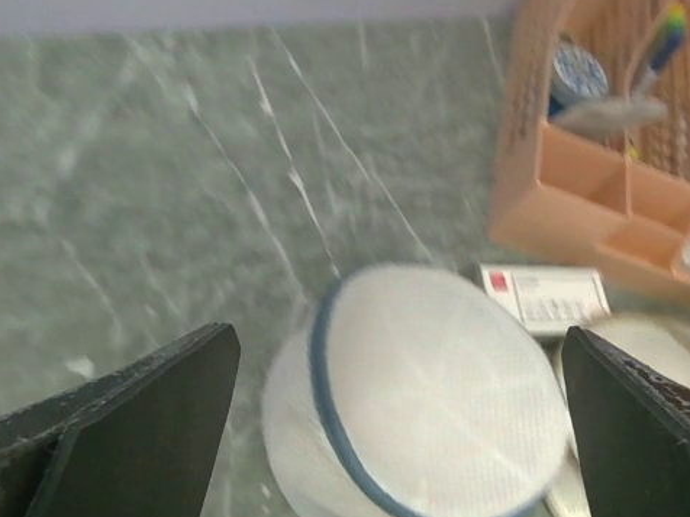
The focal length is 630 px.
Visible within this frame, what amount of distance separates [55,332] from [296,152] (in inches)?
8.73

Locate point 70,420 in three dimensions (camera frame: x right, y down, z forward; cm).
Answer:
(-3.8, 2.3, 9.2)

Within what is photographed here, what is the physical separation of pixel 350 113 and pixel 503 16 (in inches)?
9.96

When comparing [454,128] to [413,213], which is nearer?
[413,213]

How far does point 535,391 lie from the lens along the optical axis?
0.364 m

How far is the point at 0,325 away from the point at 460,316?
279mm

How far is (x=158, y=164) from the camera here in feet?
1.589

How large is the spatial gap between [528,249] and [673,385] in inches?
17.44

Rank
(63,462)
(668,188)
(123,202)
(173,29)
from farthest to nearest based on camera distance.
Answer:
(173,29)
(668,188)
(123,202)
(63,462)

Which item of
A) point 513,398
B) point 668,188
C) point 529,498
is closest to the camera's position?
point 529,498

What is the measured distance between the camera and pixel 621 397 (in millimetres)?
101

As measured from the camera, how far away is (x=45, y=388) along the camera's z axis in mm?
394

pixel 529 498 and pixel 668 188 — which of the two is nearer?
pixel 529 498

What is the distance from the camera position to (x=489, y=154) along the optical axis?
1.889ft

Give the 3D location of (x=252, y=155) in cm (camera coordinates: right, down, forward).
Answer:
(-7.0, -8.1, 50.9)

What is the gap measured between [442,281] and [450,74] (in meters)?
0.310

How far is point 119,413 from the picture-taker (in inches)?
3.84

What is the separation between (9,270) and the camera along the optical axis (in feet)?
1.386

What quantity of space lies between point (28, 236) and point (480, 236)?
33.5cm

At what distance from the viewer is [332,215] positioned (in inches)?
19.76

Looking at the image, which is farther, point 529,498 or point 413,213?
point 413,213

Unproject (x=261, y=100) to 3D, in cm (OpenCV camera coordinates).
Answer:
(-6.7, -13.2, 53.6)

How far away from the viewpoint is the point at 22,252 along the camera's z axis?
1.410ft
